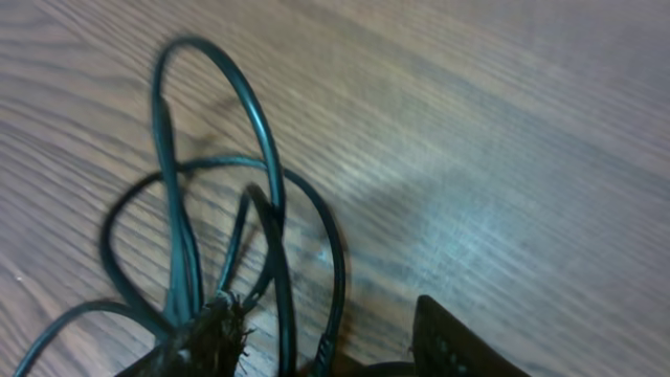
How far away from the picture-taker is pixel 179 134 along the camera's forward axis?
0.186m

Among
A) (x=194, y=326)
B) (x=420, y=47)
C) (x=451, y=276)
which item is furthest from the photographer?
(x=420, y=47)

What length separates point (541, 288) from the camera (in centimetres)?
14.8

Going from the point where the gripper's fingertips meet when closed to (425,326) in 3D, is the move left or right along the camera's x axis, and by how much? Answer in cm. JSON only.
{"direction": "right", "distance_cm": 2.4}

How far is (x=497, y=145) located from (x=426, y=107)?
1.52 inches

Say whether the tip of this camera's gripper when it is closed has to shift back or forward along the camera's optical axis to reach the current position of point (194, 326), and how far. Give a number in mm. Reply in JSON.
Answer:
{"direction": "back", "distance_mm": 23}

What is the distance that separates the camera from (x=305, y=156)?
0.174 meters

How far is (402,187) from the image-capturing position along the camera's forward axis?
0.165 meters

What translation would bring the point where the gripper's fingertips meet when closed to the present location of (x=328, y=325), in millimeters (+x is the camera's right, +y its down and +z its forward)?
(-2, 29, 61)

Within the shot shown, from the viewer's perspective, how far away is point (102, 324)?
0.171 metres

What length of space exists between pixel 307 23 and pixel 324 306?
150 millimetres

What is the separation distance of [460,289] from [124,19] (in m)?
0.243

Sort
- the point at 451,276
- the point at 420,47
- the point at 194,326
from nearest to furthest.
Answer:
the point at 194,326, the point at 451,276, the point at 420,47

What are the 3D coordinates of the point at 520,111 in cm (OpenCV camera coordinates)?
(9.2, -3.7, 16.4)

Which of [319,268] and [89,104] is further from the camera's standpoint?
[89,104]

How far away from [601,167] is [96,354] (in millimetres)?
259

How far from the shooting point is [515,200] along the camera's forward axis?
0.157 m

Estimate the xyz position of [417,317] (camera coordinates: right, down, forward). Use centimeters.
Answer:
(2.4, 3.7, 9.4)

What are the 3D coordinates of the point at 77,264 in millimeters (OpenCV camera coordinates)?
(-135, 41, 179)

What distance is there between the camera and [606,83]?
0.530 ft

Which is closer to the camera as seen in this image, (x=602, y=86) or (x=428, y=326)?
(x=428, y=326)

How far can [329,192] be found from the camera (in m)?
0.169

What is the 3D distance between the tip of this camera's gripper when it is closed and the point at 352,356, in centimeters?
7.2

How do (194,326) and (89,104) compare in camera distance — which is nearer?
(194,326)

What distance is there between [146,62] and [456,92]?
0.577 feet

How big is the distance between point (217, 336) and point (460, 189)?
0.409 feet

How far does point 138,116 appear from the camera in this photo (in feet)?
0.628
